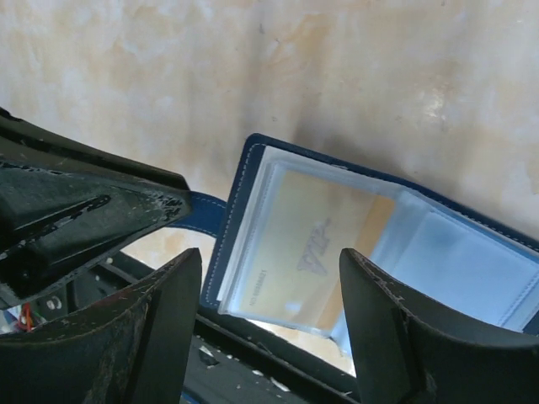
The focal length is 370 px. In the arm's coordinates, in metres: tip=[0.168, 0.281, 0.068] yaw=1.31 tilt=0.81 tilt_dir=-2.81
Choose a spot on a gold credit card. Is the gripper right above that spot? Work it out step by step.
Gold credit card: at (328, 216)
Spot straight below the gripper: (297, 238)
Error right in the image ≈ 0.012 m
Error up in the image ≈ 0.010 m
Image right, in the arm's axes = (cos(yaw), sin(yaw)) = (cos(1.31), sin(1.31)) = (0.258, 0.966)
Image up, in the arm's axes = (-sin(yaw), cos(yaw)) = (-0.966, 0.258)
Move = error right · image right + error up · image up = 0.012 · (0.258, 0.966) + 0.010 · (-0.966, 0.258) = (-0.007, 0.014) m
Target = tip + move = (0.168, 0.281) + (-0.007, 0.014) = (0.161, 0.295) m
Distance to move = √((-0.007)² + 0.014²) = 0.016 m
Lined up (within 0.02 m)? 0.016 < 0.02, so yes
